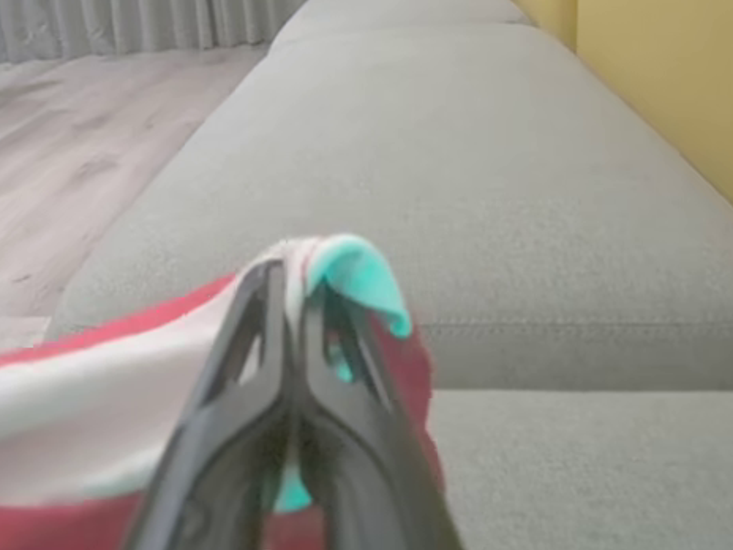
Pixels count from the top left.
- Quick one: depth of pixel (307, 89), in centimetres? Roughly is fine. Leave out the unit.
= 101
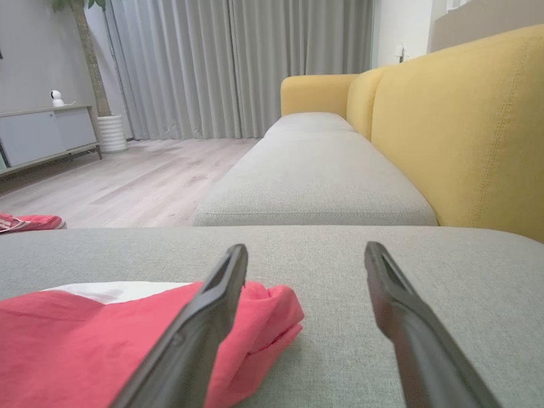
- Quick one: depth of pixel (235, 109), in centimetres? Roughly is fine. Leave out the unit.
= 382
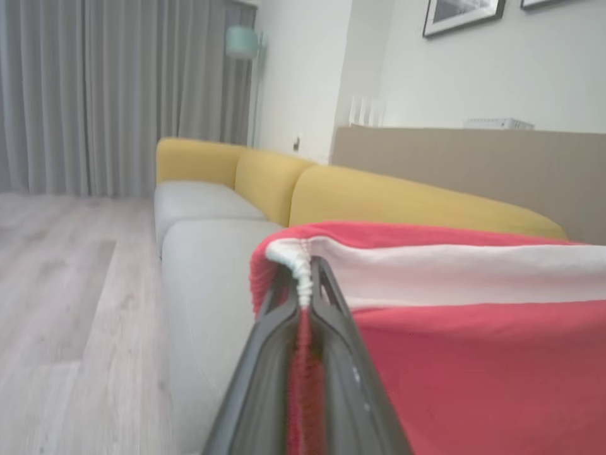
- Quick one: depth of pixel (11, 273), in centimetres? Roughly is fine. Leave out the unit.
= 142
